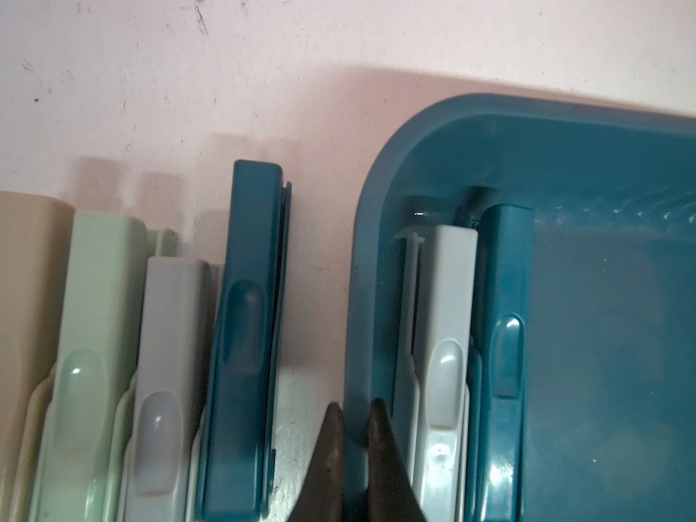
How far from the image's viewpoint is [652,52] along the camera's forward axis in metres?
0.208

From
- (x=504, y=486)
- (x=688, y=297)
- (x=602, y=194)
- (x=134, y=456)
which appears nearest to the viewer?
(x=134, y=456)

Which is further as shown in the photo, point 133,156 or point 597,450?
point 597,450

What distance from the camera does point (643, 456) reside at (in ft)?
0.566

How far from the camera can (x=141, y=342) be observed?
108mm

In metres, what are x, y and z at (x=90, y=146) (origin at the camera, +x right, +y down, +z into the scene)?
(-0.126, -0.052, 0.140)

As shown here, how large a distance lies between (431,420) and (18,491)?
15.3 centimetres

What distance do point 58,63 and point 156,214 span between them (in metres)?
0.085

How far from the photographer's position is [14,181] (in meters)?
0.132

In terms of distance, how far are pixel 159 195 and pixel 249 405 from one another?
0.342ft

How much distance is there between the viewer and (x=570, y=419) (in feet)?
0.544

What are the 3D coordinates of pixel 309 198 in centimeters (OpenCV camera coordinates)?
(-2.1, -3.1, 15.6)

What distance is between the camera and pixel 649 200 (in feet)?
0.534

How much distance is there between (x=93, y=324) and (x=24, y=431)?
4.1cm

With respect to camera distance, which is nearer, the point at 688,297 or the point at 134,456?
the point at 134,456

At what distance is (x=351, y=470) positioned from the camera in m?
0.082

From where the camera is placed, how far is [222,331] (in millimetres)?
115

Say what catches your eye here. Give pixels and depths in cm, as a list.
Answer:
- grey pruning plier [446, 344]: 13.3 cm
